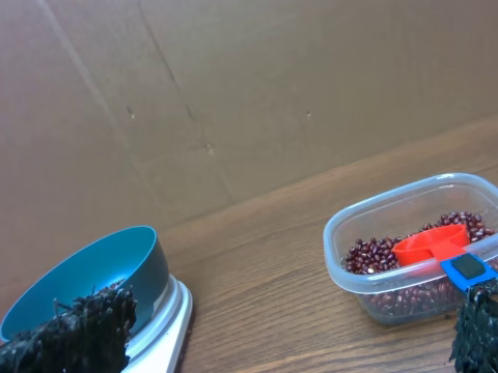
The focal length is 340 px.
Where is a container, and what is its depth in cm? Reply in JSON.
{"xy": [403, 294], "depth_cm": 25.7}
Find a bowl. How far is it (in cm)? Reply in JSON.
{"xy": [125, 257], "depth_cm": 44.1}
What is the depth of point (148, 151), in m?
0.611
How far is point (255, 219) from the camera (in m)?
0.562
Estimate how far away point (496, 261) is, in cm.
25.2
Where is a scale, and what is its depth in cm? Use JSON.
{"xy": [154, 347], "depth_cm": 34.0}
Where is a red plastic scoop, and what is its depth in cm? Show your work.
Position in the image: (438, 244)
Edges: (396, 256), (468, 236)
Span in the image = sqrt((468 - 396)^2 + (256 - 236)^2) = 75 px
True span: about 6.2 cm
Distance = focal length * true span / span in the image = 340 * 6.2 / 75 = 28.1 cm
